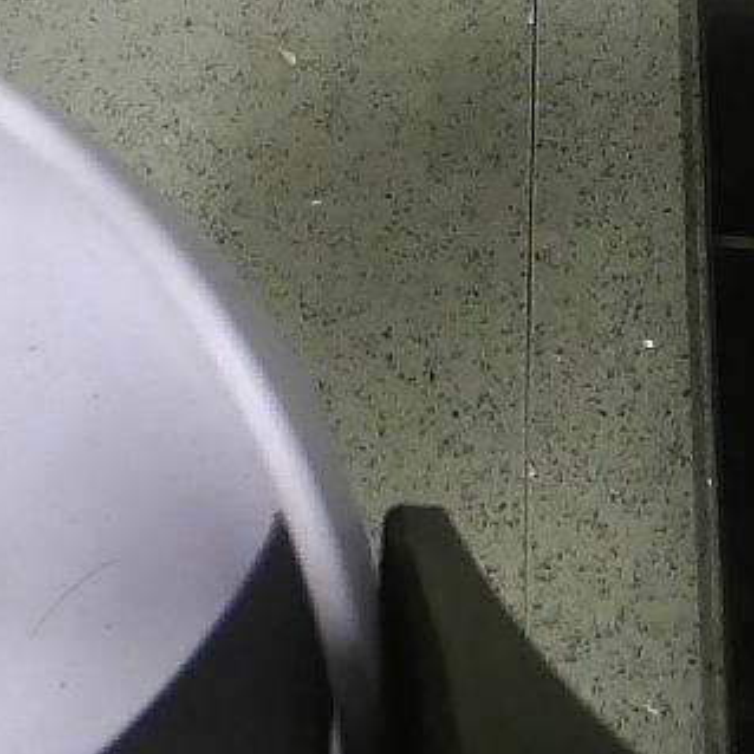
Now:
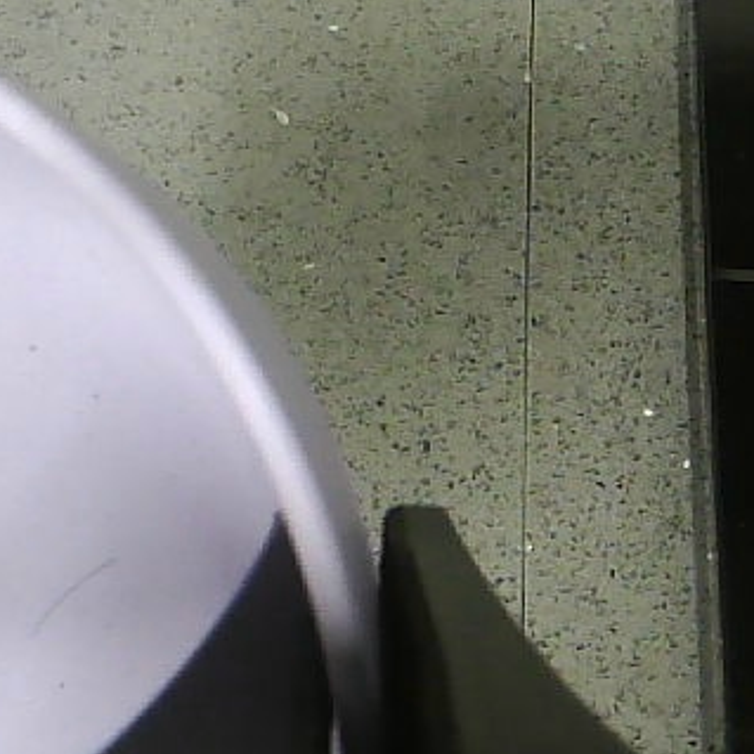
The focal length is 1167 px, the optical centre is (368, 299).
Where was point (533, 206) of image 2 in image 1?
[536, 144]
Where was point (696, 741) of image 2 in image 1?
[695, 659]
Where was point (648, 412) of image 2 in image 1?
[650, 343]
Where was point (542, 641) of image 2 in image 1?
[544, 563]
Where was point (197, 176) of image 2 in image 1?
[205, 114]
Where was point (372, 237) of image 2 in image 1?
[378, 174]
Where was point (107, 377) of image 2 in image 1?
moved
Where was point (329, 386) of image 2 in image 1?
[336, 318]
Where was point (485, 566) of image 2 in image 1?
[489, 490]
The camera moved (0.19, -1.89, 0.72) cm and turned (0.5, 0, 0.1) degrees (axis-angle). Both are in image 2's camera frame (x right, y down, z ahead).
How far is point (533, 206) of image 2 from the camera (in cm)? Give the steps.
In image 1: (536, 144)
Lens distortion: small
Corrected for the turn = (536, 144) rotated by (-0.5, 0, -0.1) degrees = (536, 154)
Parallax in y = 154 - 206 = -52 px
Pixels from centre = 154 - 299 = -145 px
Depth = (focal length * move down - pixels from centre * move ahead) / parallax = (1167 * (-1.89) - (-145) * 0.72) / (-52) = (-2205.63 - (-104.4)) / (-52) = -2101.23 / (-52) = 40.4 cm
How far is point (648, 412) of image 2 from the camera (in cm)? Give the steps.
In image 1: (650, 343)
Lens distortion: small
Corrected for the turn = (650, 343) rotated by (-0.5, 0, -0.1) degrees = (650, 353)
Parallax in y = 353 - 412 = -59 px
Pixels from centre = 353 - 299 = 54 px
Depth = (focal length * move down - pixels from centre * move ahead) / parallax = (1167 * (-1.89) - 54 * 0.72) / (-59) = (-2205.63 - 38.88) / (-59) = -2244.51 / (-59) = 38.0 cm
